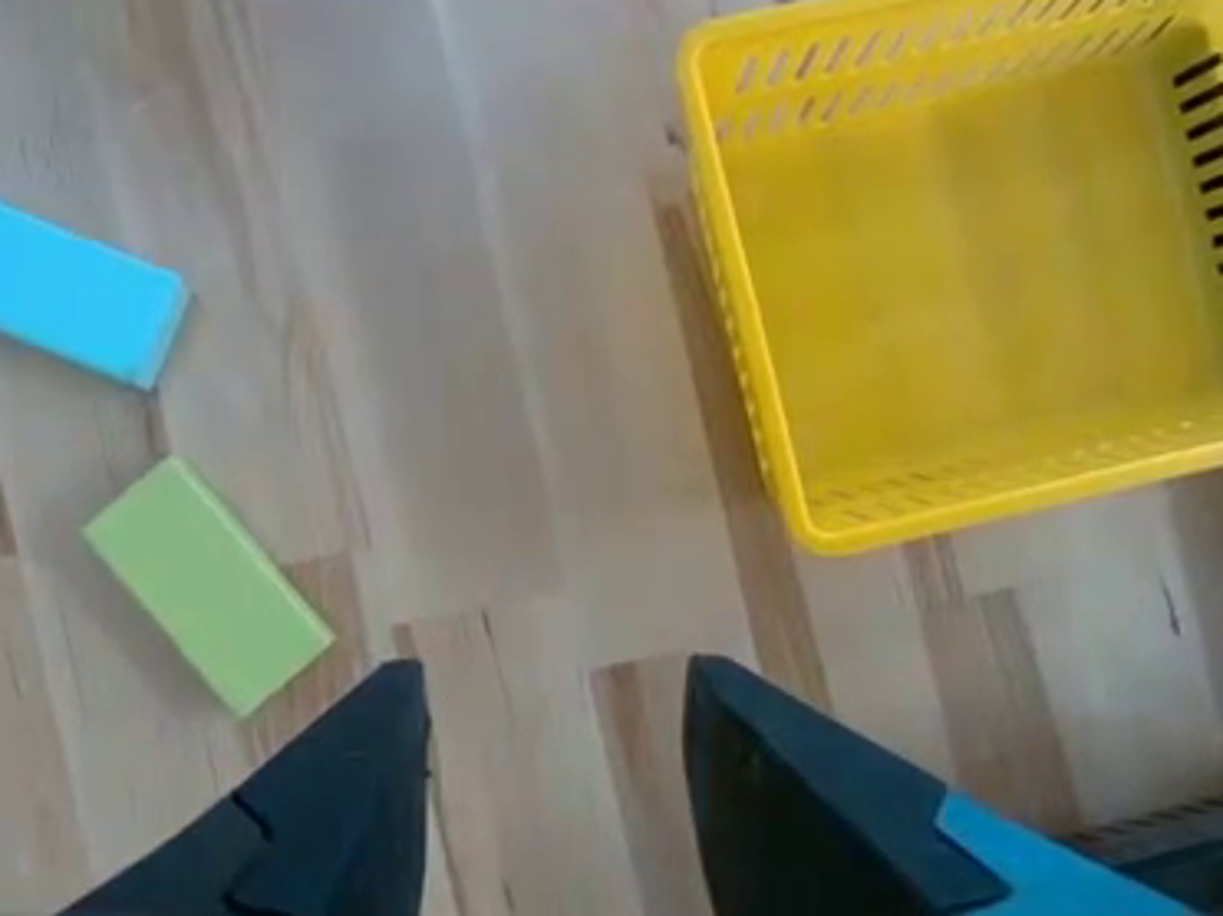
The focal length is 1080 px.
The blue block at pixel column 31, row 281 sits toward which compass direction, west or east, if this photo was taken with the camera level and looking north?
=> west
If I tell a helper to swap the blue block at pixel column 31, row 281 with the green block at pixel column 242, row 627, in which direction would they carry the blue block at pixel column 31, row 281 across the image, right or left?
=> right
